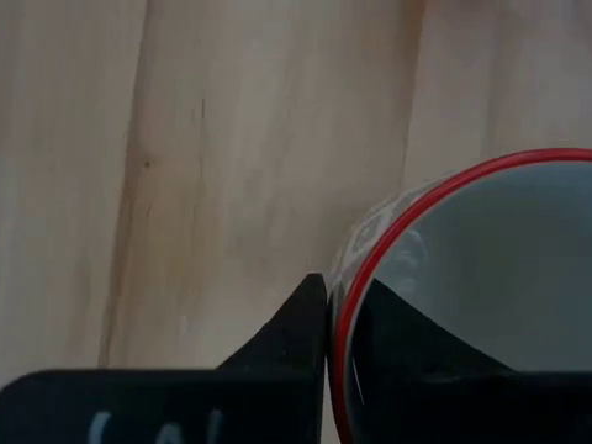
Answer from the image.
direct distance the spot at (75, 305)–the spot at (102, 295) (cm) ... 1.2
viewer distance to the spot at (564, 264) (cm) ... 11.8
estimated 3D distance, the spot at (302, 205) to the spot at (481, 73) (cm) ... 13.6
Distance (the spot at (153, 30), the spot at (564, 264)) (cm) ... 19.7
the spot at (153, 30) or the spot at (481, 73) farther away ... spot at (481, 73)
the spot at (302, 205) camera distance (cm) ... 21.2
